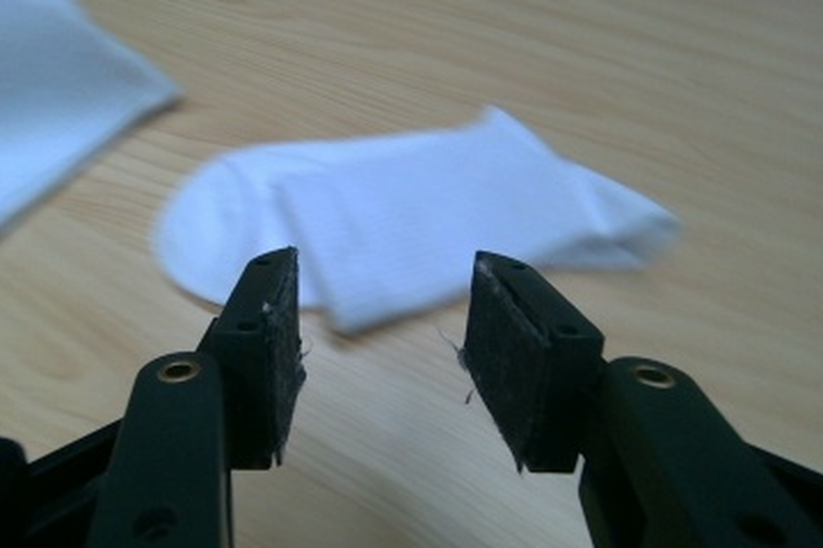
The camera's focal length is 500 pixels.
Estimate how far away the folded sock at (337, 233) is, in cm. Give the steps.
Physical span ≈ 17.7 cm
Edges: (160, 262), (625, 187)
Apparent span = √((625 − 160)² + (262 − 187)²) = 471 px
Distance from the camera = focal length × physical span ÷ apparent span = 500 × 17.7 ÷ 471 = 18.8 cm
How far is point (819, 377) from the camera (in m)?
0.163
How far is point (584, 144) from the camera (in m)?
0.232
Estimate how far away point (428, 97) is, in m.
0.250
